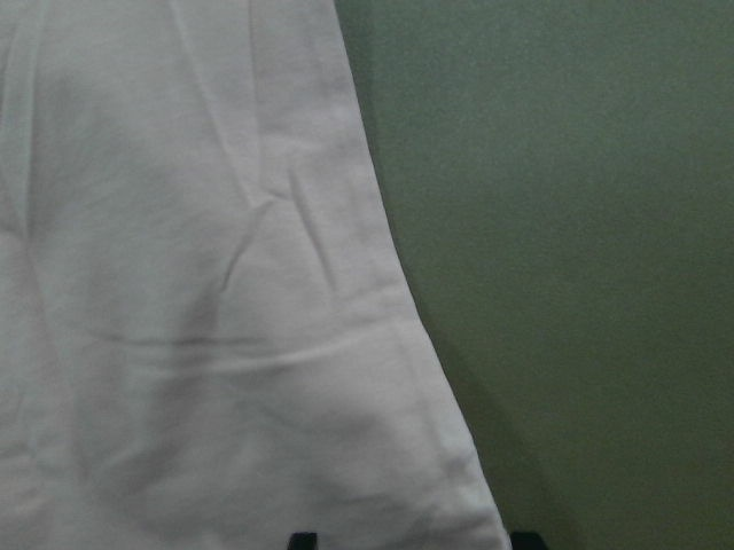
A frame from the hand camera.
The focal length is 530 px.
Q1. What's the distance from my viewpoint to the spot at (526, 410), in millimeters?
A1. 145 mm

Q2. How far away from the viewer does the spot at (572, 480) sit, in millimeters?
A2. 144 mm

Q3. From where this photo was taken, how far away is the spot at (368, 107), in millimeters?
A3. 152 mm

Q4. Along the viewing direction, how far away is the spot at (156, 144), in millimeters?
A4. 159 mm

Q5. Please compute the straight-line distance between the spot at (526, 410) and the spot at (649, 484). Measure in millimeters.
A5. 37 mm

Q6. Estimate how far the spot at (235, 60) lies from the spot at (368, 107) in the physical scene. Measure in millimeters.
A6. 42 mm

Q7. Tell me the distance from the camera to the spot at (649, 484). Measure in millimeters.
A7. 141 mm

Q8. Distance of the spot at (235, 60) from the lens, in millimeters?
A8. 157 mm

